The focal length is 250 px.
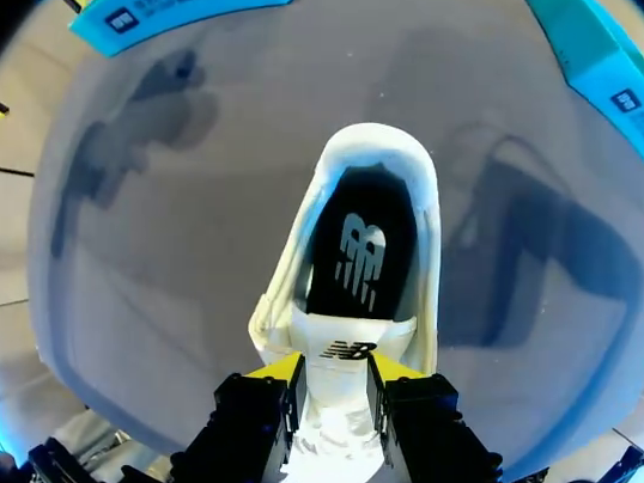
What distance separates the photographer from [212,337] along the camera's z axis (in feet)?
0.68

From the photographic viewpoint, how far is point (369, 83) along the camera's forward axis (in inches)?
7.93

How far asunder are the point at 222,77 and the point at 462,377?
393 mm

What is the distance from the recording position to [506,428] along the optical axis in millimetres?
179

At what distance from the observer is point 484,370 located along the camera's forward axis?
18.7 centimetres

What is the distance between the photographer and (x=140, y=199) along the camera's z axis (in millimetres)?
218

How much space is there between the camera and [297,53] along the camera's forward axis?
0.682 feet

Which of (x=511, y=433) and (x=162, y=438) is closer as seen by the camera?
(x=511, y=433)

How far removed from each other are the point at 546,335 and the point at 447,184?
0.21 m

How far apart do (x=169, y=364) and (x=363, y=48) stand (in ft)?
1.28

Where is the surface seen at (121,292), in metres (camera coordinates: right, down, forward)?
(-0.234, 0.052, 0.219)

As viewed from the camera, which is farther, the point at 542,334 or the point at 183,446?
the point at 183,446

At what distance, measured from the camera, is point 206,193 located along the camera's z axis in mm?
211

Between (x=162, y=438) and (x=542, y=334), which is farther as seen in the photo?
(x=162, y=438)

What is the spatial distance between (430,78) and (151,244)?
1.067 ft

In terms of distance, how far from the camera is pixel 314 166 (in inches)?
8.00

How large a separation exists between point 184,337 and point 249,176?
0.17 metres

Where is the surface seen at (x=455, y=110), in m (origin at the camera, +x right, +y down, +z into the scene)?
(0.125, -0.130, 0.194)

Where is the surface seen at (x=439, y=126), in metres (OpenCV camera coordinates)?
(0.105, -0.108, 0.196)

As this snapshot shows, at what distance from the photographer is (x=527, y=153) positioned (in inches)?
7.36

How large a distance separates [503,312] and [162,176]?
0.36m
